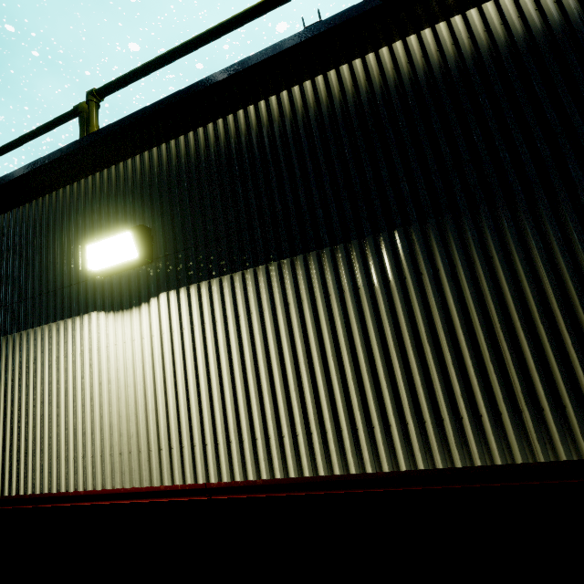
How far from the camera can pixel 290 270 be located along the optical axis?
178 centimetres

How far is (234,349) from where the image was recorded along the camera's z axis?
181 centimetres

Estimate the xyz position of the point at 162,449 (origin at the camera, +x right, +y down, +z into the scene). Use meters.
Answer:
(-0.82, 1.00, 1.86)

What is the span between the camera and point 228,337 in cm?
184

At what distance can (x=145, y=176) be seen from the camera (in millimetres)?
2262

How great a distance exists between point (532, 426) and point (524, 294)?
602 mm

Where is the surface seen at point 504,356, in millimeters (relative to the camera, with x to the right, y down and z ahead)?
(1008, 306, 1387)

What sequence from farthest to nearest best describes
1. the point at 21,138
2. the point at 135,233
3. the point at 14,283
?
the point at 21,138
the point at 14,283
the point at 135,233

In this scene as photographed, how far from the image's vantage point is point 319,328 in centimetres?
167

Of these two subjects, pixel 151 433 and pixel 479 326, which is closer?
pixel 479 326

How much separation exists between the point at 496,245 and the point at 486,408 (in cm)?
79

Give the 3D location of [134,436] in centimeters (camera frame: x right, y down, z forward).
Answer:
(-104, 96, 193)

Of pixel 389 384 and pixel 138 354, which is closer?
pixel 389 384

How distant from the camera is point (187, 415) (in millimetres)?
1841

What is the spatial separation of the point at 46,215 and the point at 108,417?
1840 mm

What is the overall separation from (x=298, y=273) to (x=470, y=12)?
1.80m

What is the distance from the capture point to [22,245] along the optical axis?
8.47 feet

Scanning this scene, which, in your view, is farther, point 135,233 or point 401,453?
point 135,233

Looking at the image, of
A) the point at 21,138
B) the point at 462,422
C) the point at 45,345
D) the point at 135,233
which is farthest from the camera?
the point at 21,138

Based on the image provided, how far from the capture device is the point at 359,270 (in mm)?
1655

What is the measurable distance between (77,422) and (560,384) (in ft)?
9.53

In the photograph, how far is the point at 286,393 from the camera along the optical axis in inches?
65.9

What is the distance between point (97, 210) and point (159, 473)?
2.02m
